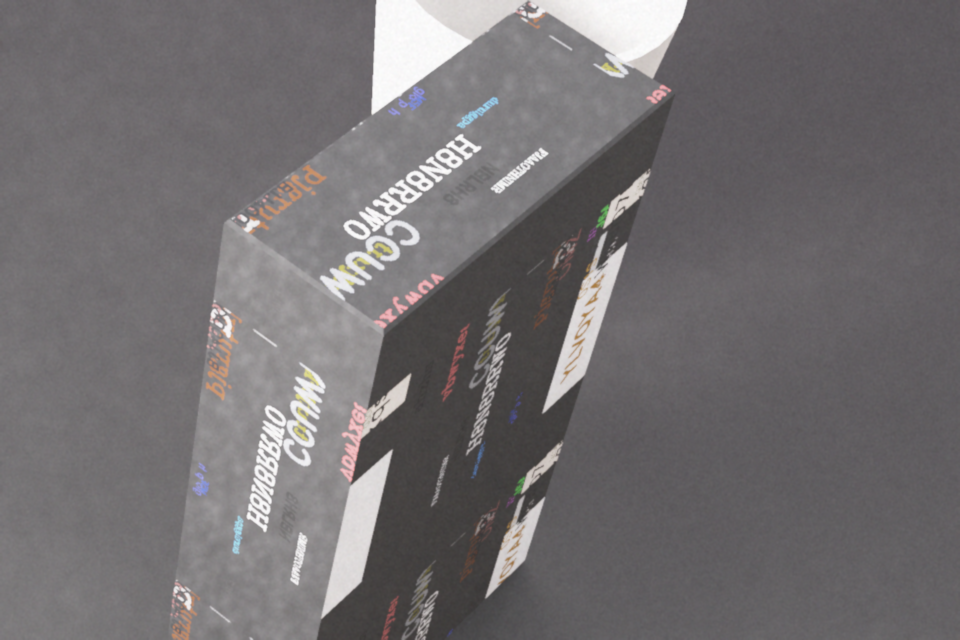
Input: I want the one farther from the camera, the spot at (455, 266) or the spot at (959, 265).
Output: spot at (959, 265)
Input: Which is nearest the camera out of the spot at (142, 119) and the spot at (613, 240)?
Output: spot at (613, 240)
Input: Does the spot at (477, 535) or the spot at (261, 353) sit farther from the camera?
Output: spot at (477, 535)
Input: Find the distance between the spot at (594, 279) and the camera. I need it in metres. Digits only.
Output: 0.496
